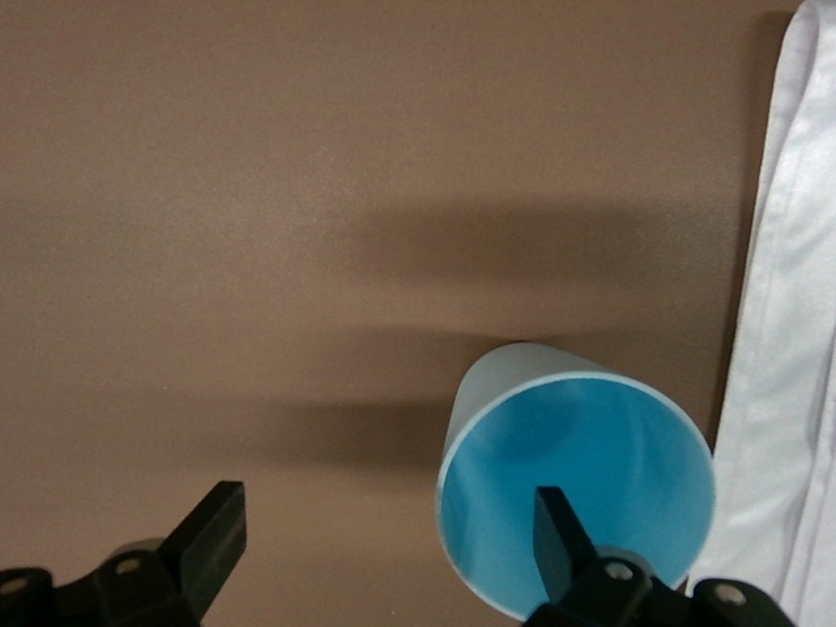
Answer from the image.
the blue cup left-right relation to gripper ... right
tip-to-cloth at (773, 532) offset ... 168 millimetres right, then 38 millimetres down, then 58 millimetres forward
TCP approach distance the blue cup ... 57 millimetres
